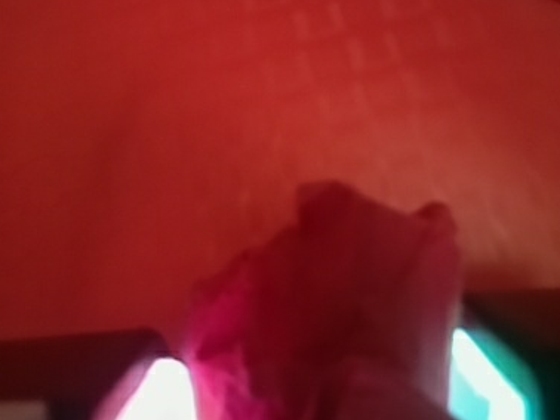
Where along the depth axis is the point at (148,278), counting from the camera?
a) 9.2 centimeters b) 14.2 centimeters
a
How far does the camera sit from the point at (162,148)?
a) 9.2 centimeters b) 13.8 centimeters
a
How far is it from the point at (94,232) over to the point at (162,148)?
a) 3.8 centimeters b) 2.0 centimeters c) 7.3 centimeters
b
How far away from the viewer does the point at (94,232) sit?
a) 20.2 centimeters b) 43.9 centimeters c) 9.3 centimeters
c
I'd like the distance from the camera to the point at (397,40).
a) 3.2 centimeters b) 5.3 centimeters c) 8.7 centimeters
c
